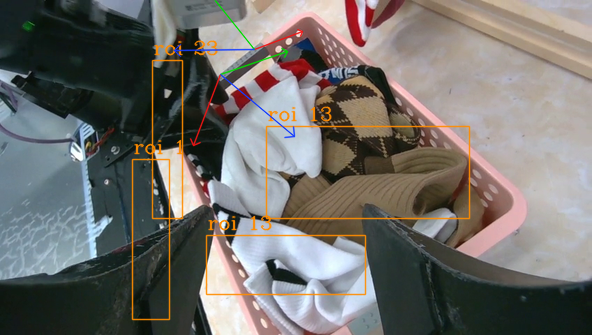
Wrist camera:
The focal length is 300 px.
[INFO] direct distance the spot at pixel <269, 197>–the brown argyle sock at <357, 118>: 10.4 centimeters
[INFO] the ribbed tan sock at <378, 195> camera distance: 22.2 centimeters
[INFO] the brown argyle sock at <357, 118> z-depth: 25.0 centimeters
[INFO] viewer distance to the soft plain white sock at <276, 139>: 27.1 centimeters
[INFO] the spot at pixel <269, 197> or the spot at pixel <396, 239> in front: the spot at pixel <396, 239>
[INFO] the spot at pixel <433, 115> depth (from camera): 23.6 centimeters
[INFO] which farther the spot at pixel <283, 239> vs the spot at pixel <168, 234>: the spot at pixel <283, 239>
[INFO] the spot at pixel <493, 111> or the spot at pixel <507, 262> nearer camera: the spot at pixel <507, 262>
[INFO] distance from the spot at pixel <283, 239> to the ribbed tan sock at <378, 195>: 8.8 centimeters
